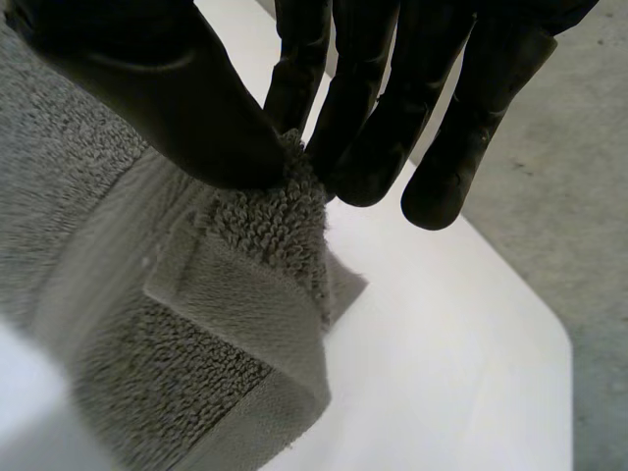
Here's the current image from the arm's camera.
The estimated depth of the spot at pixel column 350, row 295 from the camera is 0.349 metres.
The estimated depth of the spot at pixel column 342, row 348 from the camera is 0.312 metres.
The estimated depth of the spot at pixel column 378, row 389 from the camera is 0.308 metres.
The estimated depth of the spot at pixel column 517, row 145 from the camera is 0.529 metres.
